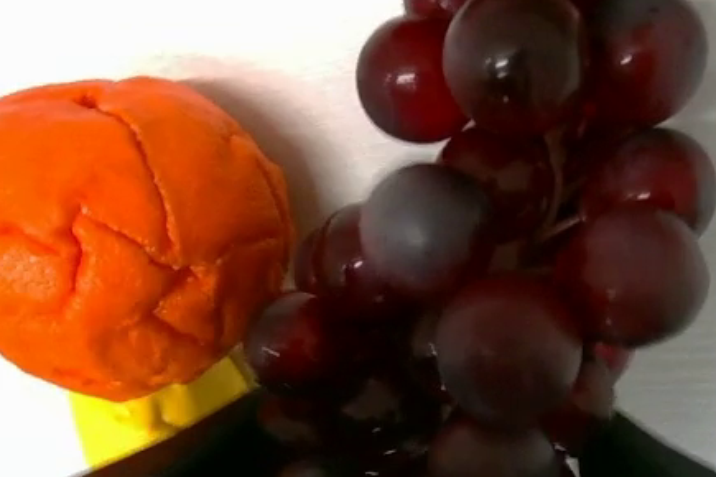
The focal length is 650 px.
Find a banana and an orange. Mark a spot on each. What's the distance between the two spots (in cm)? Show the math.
Banana: pixel (157, 420), depth ~ 16.6 cm
Orange: pixel (106, 229), depth ~ 11.0 cm
Offset across the image ~ 4.4 cm
Depth offset = 16.6 - 11.0 = 5.6 cm
Total distance = sqrt(offset across the image**2 + depth offset**2) = sqrt(4.4**2 + 5.6**2) = 7.1 cm
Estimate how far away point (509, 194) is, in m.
0.101
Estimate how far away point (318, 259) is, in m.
0.113
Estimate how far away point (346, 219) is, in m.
0.111
